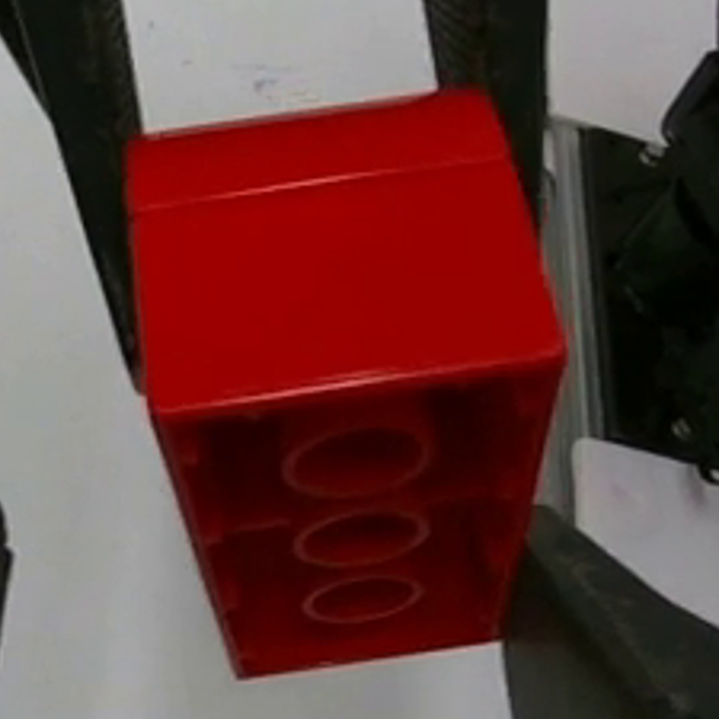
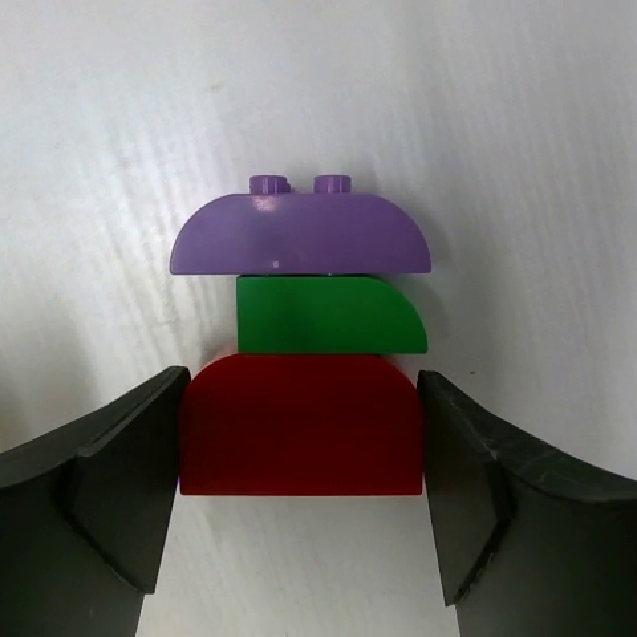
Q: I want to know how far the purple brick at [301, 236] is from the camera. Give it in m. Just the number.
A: 0.126
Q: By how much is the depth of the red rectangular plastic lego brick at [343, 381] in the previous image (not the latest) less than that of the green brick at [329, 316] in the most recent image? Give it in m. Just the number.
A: 0.035
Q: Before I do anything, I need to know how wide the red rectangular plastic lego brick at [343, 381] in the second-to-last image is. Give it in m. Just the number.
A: 0.032
